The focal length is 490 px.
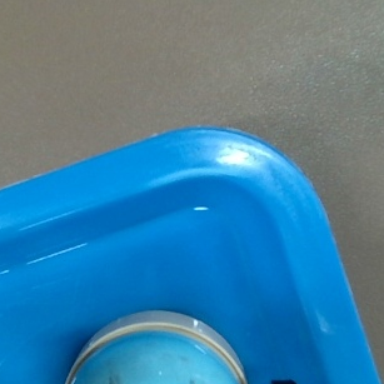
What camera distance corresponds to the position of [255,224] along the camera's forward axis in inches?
6.01

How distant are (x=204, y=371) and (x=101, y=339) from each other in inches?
1.45

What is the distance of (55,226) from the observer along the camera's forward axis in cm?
14.4

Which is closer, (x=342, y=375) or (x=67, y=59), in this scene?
(x=342, y=375)

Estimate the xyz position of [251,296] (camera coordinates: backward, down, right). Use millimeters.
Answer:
(-169, 37, 21)

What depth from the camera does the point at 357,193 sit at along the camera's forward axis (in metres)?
0.173

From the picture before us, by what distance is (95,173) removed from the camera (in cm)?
13.7

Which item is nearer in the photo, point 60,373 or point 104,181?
point 104,181

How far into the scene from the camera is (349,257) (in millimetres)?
173

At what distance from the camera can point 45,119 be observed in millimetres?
170

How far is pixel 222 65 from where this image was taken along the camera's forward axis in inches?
6.75

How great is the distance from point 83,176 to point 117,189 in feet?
0.035

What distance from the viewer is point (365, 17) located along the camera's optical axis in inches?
6.79

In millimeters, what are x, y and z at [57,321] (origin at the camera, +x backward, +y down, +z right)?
(-168, 46, -48)

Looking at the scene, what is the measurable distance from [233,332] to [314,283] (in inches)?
1.68

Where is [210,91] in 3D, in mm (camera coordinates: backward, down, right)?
(-171, -35, 6)

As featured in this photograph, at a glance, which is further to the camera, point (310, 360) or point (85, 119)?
point (85, 119)

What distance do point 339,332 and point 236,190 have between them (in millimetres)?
50

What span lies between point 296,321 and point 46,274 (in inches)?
3.40

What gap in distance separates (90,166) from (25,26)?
0.223 ft

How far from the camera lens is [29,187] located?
0.445ft
